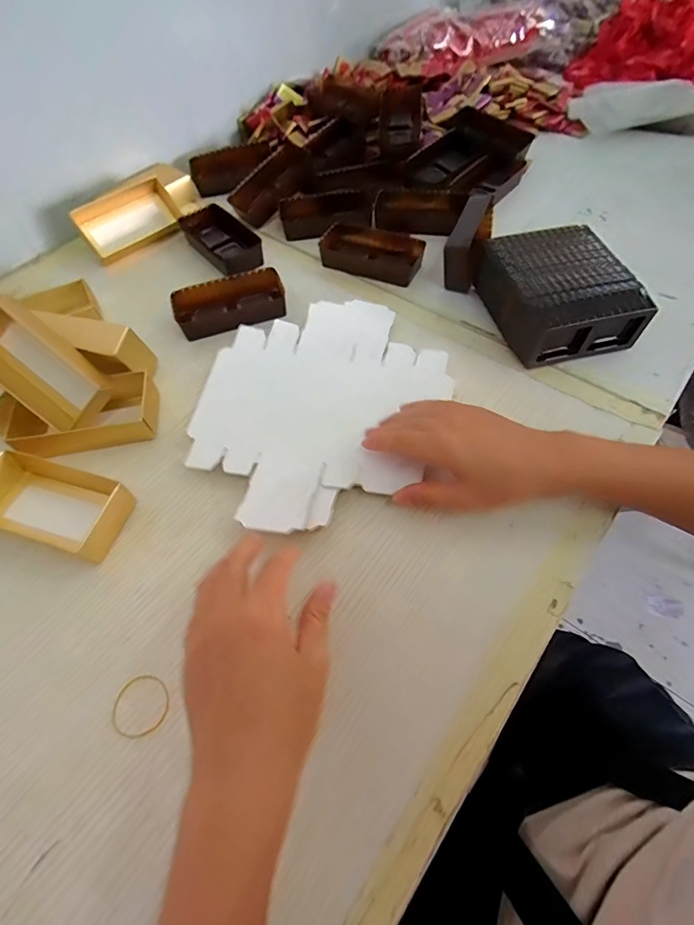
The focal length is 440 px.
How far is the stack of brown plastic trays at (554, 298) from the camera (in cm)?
42.9
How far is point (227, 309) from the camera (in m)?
0.456
